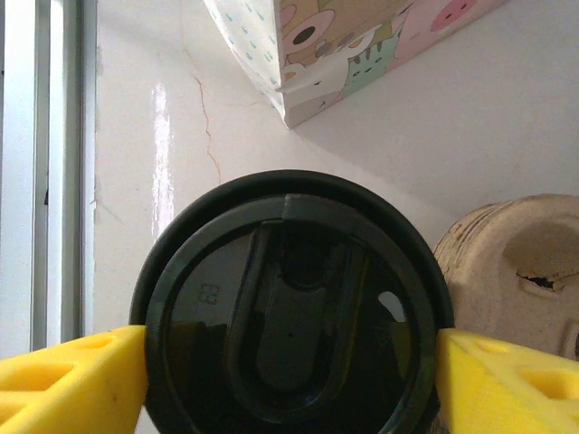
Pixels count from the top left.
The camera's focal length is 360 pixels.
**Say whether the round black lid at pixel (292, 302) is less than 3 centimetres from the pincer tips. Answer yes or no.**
yes

